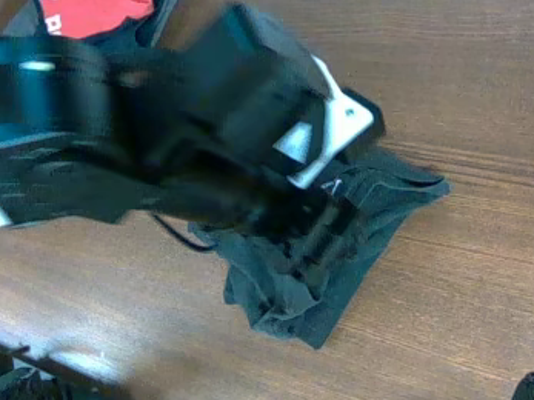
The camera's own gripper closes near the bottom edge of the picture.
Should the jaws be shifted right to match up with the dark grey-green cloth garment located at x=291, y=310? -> yes
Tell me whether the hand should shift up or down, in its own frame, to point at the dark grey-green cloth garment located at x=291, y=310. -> down
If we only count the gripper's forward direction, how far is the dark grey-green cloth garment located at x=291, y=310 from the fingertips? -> 12.8 inches
